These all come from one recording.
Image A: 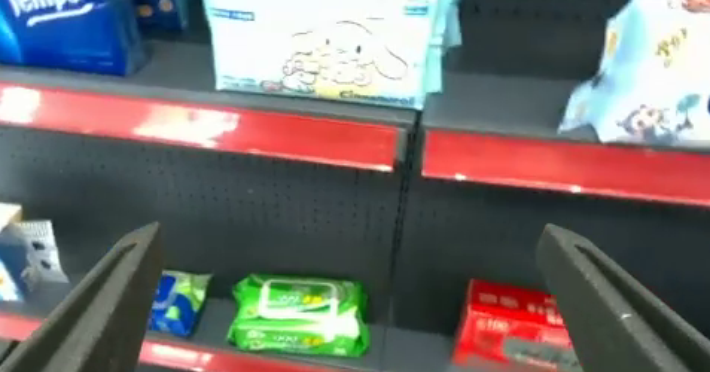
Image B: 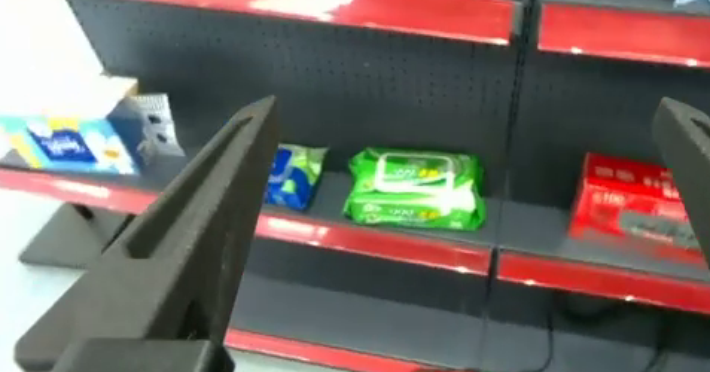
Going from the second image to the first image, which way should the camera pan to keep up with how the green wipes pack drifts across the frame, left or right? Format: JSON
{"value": "left"}
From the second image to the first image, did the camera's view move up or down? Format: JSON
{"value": "up"}
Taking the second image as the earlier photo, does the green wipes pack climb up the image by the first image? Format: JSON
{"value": "no"}
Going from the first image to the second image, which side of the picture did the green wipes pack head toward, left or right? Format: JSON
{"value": "right"}
